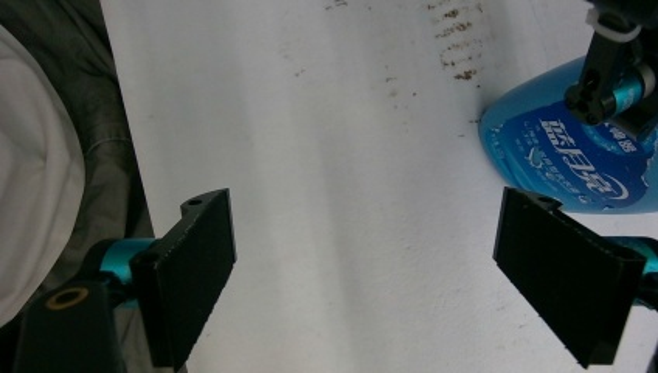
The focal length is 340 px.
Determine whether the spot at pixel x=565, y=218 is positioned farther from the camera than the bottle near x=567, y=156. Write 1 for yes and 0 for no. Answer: 0
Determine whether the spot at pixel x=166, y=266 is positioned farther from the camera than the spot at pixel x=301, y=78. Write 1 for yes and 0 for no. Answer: 0
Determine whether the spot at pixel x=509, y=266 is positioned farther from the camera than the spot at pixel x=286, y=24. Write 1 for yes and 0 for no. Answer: 0
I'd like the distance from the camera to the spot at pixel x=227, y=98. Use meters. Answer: 0.238
